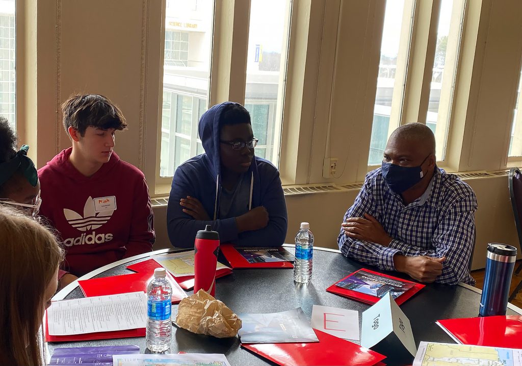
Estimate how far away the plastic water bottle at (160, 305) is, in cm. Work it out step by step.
Edge pixels: (159, 267), (158, 353)
Physical span ≈ 20.8 cm
Apparent span = √((159 − 158)² + (353 − 267)²) = 86 px
Focal length ≈ 500 px
Distance = focal length × physical span ÷ apparent span = 500 × 20.8 ÷ 86 = 120.9 cm
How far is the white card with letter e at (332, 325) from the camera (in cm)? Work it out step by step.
Edge pixels: (310, 320), (359, 327)
Physical span ≈ 14.1 cm
Apparent span = √((359 − 310)² + (327 − 320)²) = 49 px
Distance = focal length × physical span ÷ apparent span = 500 × 14.1 ÷ 49 = 143.9 cm
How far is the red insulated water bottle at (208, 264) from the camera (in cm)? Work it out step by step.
Edge pixels: (209, 224), (202, 290)
Physical span ≈ 18.7 cm
Apparent span = √((209 − 202)² + (290 − 224)²) = 66 px
Distance = focal length × physical span ÷ apparent span = 500 × 18.7 ÷ 66 = 141.7 cm
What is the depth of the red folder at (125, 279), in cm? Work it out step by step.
Edge pixels: (78, 283), (185, 292)
Physical span ≈ 33.7 cm
Apparent span = √((185 − 78)² + (292 − 283)²) = 107 px
Distance = focal length × physical span ÷ apparent span = 500 × 33.7 ÷ 107 = 157.5 cm
